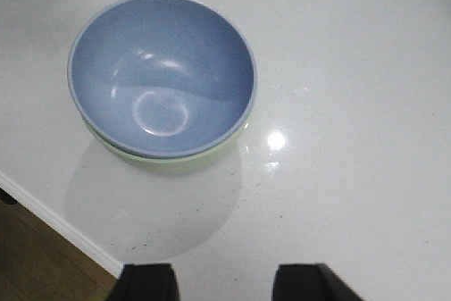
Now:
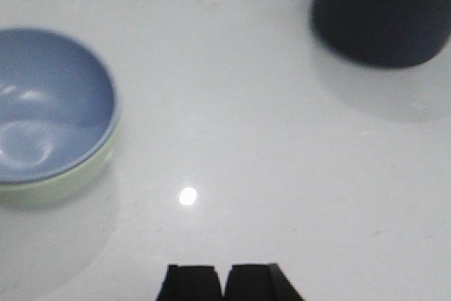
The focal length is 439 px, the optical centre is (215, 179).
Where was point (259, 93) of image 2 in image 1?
[398, 78]
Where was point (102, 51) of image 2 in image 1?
[235, 17]
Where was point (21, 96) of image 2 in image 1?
[160, 65]
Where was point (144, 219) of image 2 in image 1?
[265, 201]
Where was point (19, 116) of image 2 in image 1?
[156, 83]
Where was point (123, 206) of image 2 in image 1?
[246, 185]
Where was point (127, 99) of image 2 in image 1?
[256, 72]
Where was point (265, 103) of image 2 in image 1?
[403, 90]
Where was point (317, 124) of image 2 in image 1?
out of view
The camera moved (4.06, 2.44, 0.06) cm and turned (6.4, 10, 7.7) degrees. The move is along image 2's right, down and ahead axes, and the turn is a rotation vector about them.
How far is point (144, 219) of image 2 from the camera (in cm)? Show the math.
Match in image 1: (265, 201)
Lens distortion: small
Without the rotation = (265, 201) rotated by (-6.4, -10, -7.7) degrees = (194, 249)
Parallax in x = 194 - 144 = 50 px
Pixels from centre = 194 - 215 = -21 px
Depth = (focal length · move right - pixels from centre · move ahead) / parallax = (439 · 4.06 - (-21) · 0.06) / 50 = (1782.34 - (-1.26)) / 50 = 1783.6 / 50 = 35.7 cm
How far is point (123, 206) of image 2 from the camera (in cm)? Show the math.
Match in image 1: (246, 185)
Lens distortion: small
Without the rotation = (246, 185) rotated by (-6.4, -10, -7.7) degrees = (173, 235)
Parallax in x = 173 - 123 = 50 px
Pixels from centre = 173 - 215 = -42 px
Depth = (focal length · move right - pixels from centre · move ahead) / parallax = (439 · 4.06 - (-42) · 0.06) / 50 = (1782.34 - (-2.52)) / 50 = 1784.86 / 50 = 35.7 cm
